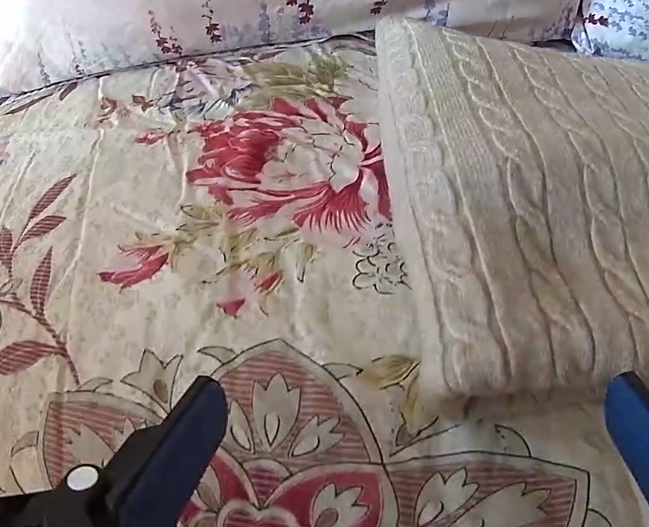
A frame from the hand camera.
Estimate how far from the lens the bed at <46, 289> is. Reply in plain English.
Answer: Looks like 18.7 cm.
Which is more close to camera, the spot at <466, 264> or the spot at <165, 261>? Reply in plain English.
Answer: It's the spot at <466, 264>.
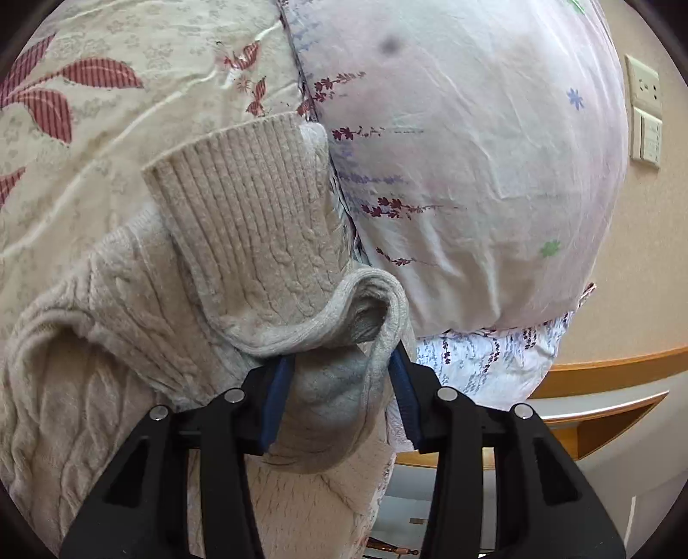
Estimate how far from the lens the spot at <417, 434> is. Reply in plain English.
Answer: Looks like 6.6 cm.
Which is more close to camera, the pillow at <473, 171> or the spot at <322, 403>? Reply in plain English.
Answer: It's the spot at <322, 403>.
